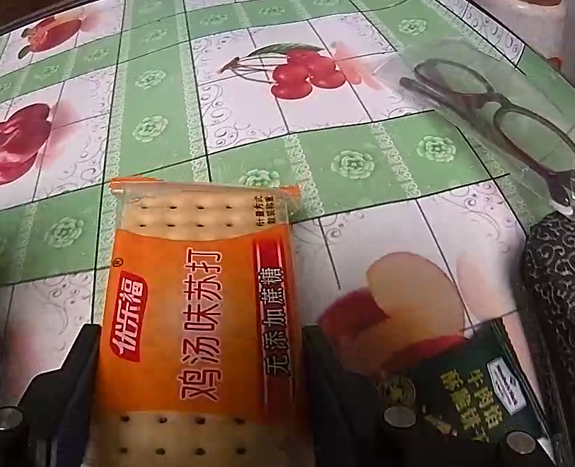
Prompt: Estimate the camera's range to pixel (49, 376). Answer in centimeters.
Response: 8.4 cm

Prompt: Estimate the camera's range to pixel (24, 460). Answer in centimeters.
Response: 6.1 cm

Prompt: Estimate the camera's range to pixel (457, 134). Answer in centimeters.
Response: 22.6 cm

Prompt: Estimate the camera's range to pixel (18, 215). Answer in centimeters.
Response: 21.5 cm

